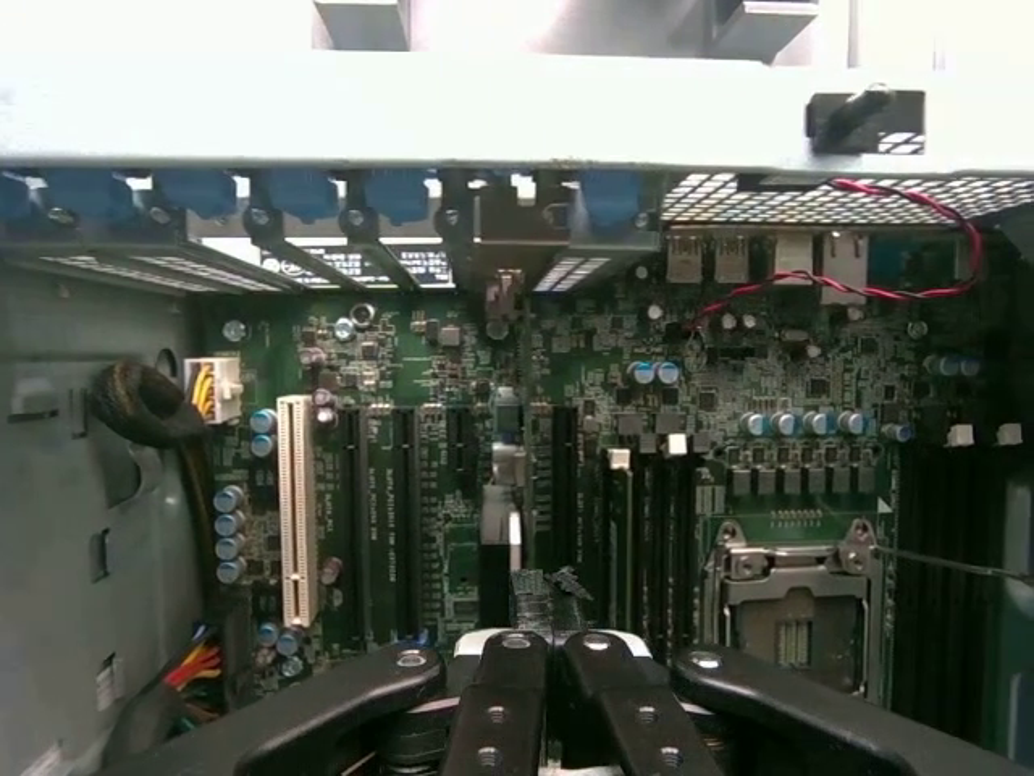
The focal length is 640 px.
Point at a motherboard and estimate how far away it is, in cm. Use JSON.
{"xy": [705, 468], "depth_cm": 25.4}
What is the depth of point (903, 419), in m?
0.257
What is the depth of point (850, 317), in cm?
24.3
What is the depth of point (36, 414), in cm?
15.9
